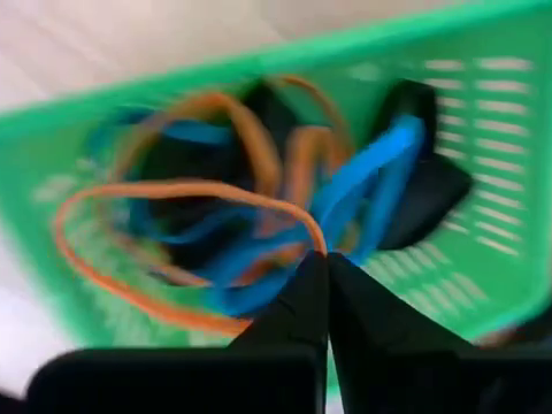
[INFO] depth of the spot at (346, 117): 148 mm.
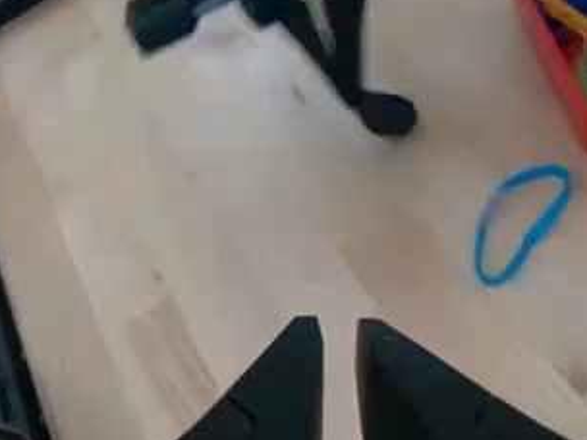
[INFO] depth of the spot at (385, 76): 409 mm.
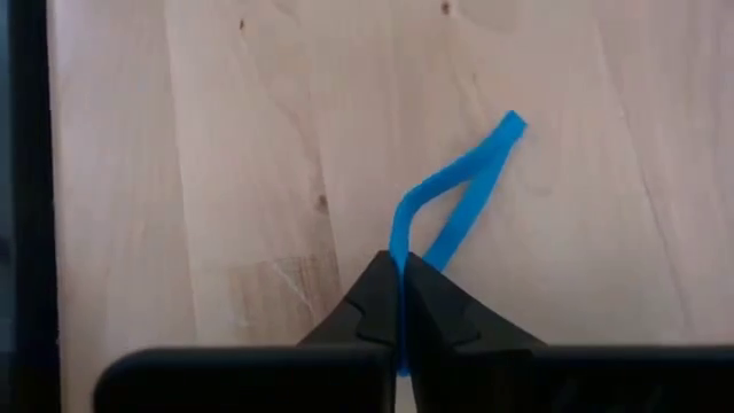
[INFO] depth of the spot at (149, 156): 116 mm.
